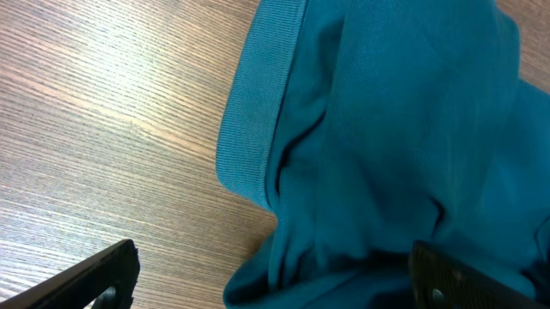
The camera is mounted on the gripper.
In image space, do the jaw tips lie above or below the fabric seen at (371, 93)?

below

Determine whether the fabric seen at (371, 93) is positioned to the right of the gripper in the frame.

yes

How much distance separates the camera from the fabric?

171 millimetres

